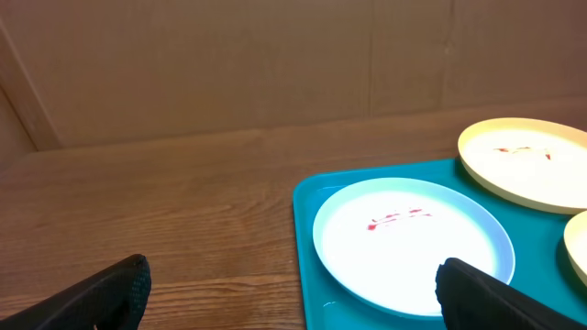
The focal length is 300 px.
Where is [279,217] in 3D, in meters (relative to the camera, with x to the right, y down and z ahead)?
(-0.020, 0.064, 0.370)

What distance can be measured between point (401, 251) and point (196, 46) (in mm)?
485

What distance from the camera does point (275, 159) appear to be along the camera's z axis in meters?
0.498

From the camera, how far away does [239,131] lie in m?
0.611

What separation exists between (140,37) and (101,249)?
15.01 inches

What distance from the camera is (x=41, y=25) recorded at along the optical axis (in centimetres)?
51.8

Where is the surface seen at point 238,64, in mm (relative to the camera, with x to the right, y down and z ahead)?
(-106, -192, 563)

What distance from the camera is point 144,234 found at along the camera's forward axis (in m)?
0.366

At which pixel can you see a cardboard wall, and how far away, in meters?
(274, 63), 0.564 meters

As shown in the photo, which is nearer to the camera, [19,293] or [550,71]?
[19,293]

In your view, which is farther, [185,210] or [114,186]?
[114,186]

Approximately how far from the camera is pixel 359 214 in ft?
1.142

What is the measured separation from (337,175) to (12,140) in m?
0.660

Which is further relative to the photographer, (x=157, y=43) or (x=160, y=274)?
(x=157, y=43)

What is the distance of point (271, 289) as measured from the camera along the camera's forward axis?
0.282 m

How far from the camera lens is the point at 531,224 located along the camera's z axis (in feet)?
1.040

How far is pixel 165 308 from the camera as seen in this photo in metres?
0.274

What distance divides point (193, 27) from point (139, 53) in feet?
0.379
